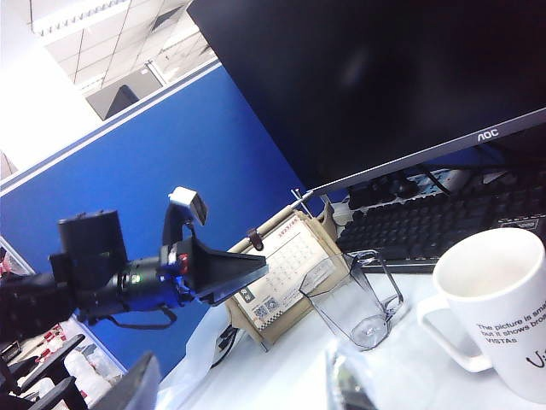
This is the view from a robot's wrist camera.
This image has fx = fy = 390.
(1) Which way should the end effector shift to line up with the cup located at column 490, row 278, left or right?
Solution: right
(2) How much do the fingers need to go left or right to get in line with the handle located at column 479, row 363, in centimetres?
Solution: right 18.9
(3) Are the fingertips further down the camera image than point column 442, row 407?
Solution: no
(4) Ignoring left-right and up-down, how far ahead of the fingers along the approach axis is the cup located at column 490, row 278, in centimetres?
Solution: 19.4
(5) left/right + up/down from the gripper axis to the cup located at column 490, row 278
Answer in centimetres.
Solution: right 18.7, down 14.8
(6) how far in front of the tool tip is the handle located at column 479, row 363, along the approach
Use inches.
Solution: 6.6
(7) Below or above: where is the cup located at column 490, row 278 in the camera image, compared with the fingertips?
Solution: above
